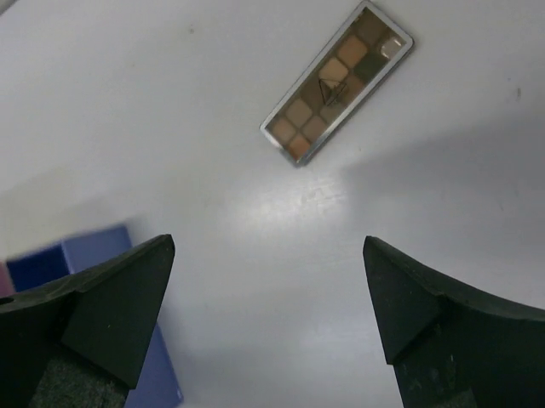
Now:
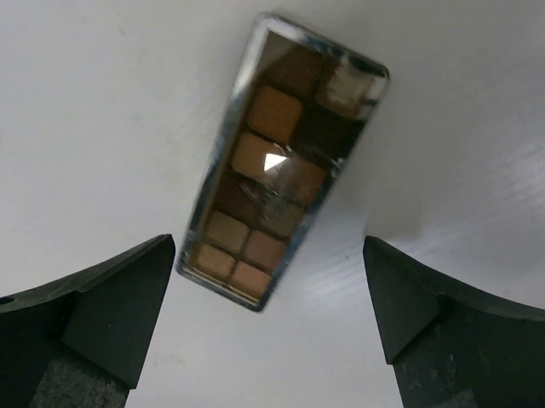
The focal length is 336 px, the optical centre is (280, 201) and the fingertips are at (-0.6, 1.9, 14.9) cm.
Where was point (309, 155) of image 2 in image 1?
[360, 76]
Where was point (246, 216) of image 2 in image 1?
[314, 105]
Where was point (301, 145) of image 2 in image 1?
[358, 70]
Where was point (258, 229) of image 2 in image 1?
[317, 114]
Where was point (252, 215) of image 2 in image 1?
[317, 105]
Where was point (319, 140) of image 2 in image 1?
[369, 70]
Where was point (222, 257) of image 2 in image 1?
[289, 129]
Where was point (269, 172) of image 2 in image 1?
[336, 82]
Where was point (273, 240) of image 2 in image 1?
[322, 123]
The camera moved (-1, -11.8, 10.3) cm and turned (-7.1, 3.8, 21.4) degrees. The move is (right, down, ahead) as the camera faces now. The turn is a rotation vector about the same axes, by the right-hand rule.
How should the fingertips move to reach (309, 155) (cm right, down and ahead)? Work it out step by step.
Same point in image 1: (360, 76)
Lens distortion: small
Corrected for the turn = (360, 76) rotated by (7.1, -3.8, -21.4) degrees = (280, 10)
Shift in y = 10 - 155 = -145 px
Pixels from centre = 10 - 201 = -191 px
Depth = (focal length · move down - pixels from centre · move ahead) / shift = (336 · (-11.8) - (-191) · 10.3) / (-145) = (-3964.8 - (-1967.3)) / (-145) = -1997.5 / (-145) = 13.8 cm
Right of the camera = (x - centre x) · depth / focal length = (309 - 280) · 13.8 / 336 = 1.2 cm
Down from the camera = (y - centre y) · depth / focal length = (155 - 201) · 13.8 / 336 = -1.9 cm
Offset = (right, down, depth) - fingertips = (1.2, -1.9, 13.8) - (-0.6, 1.9, 14.9) = (1.8, -3.8, -1.1) cm
Between the fingers? no
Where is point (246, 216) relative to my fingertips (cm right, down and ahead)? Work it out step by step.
Same point in image 1: (314, 105)
Lens distortion: small
Corrected for the turn = (314, 105) rotated by (7.1, -3.8, -21.4) degrees = (246, 57)
Shift in y = 57 - 216 = -159 px
Pixels from centre = 57 - 201 = -144 px
Depth = (focal length · move down - pixels from centre · move ahead) / shift = (336 · (-11.8) - (-144) · 10.3) / (-159) = (-3964.8 - (-1483.2)) / (-159) = -2481.6 / (-159) = 15.6 cm
Right of the camera = (x - centre x) · depth / focal length = (246 - 280) · 15.6 / 336 = -1.6 cm
Down from the camera = (y - centre y) · depth / focal length = (216 - 201) · 15.6 / 336 = 0.7 cm
Offset = (right, down, depth) - fingertips = (-1.6, 0.7, 15.6) - (-0.6, 1.9, 14.9) = (-1.0, -1.2, 0.7) cm
Between the fingers? maybe
